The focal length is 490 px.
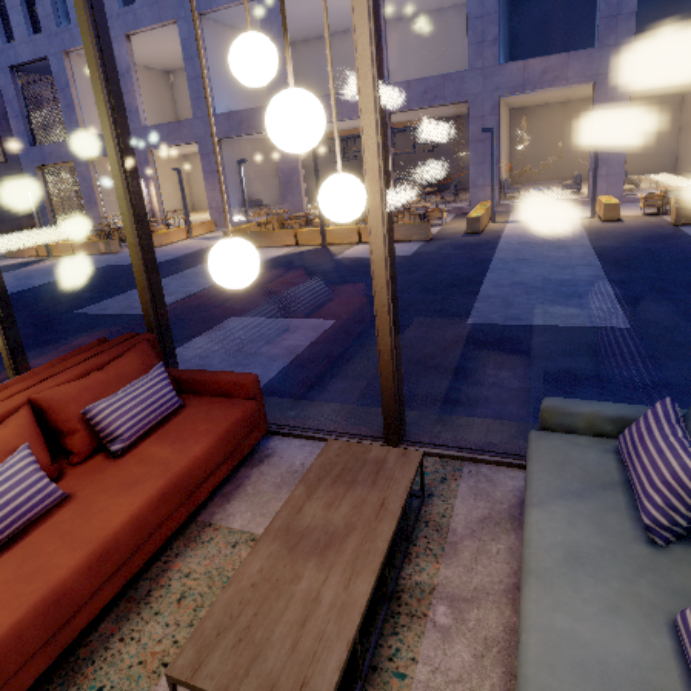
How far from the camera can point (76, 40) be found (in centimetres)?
2194

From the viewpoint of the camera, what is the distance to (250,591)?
212cm

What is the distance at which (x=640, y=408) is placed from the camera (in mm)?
2733

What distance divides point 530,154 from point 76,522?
26.7 metres

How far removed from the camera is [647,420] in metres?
2.37

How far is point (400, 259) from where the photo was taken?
11.9 meters

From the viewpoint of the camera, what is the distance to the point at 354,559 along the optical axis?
7.38 feet

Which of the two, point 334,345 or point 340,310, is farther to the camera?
point 340,310

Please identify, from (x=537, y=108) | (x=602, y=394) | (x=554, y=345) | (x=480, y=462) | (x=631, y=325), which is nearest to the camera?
(x=480, y=462)

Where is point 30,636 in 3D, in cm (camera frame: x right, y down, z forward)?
(-124, 114, 193)

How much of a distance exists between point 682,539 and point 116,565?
2.43 meters

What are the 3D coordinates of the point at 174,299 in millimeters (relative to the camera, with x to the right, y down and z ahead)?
(-3654, -1003, 10241)

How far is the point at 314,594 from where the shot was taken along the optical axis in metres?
2.09

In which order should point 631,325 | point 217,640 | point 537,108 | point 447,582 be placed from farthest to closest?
point 537,108
point 631,325
point 447,582
point 217,640

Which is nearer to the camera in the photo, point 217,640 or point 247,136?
point 217,640

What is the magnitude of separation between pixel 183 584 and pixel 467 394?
3.38m

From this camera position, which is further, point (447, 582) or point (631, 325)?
point (631, 325)

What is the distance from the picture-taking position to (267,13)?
61.2 feet

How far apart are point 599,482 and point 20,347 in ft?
17.1

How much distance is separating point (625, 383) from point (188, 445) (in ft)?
14.1

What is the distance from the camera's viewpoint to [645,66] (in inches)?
615

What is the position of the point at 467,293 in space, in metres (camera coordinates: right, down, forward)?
(2.08, -0.93, 8.64)

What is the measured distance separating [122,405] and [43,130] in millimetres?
44905
